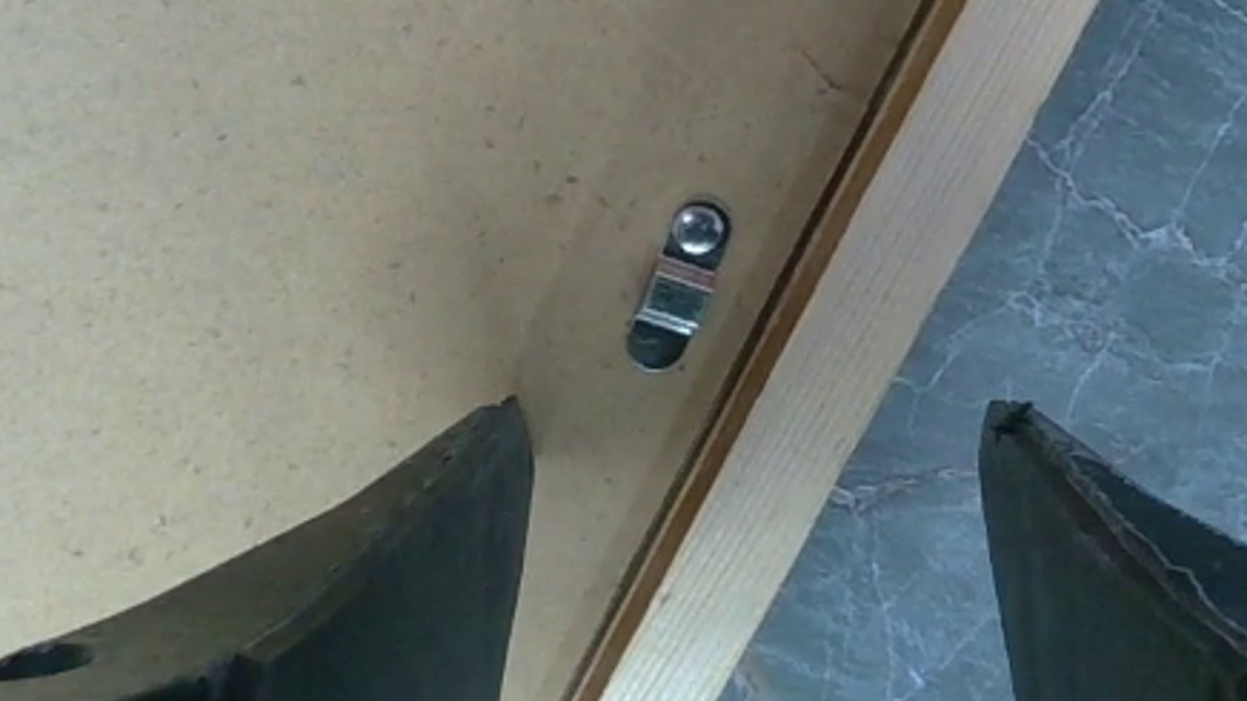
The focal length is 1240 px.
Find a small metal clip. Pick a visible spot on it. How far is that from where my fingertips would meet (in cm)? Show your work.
Where the fingertips would meet: pixel (752, 432), depth ~ 15.0 cm
Small metal clip: pixel (676, 301), depth ~ 15.4 cm
Ahead = object depth - fingertip depth = 15.4 - 15.0 = 0.4 cm
Right of the fingertips ~ -1.0 cm
Down from the fingertips ~ -1.6 cm
Straight-line distance = sqrt(ahead**2 + right**2 + down**2) = sqrt(0.4**2 + (-1.0)**2 + (-1.6)**2) = 1.9 cm
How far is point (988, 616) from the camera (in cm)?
19.2
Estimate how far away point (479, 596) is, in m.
0.121
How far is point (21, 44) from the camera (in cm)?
13.2
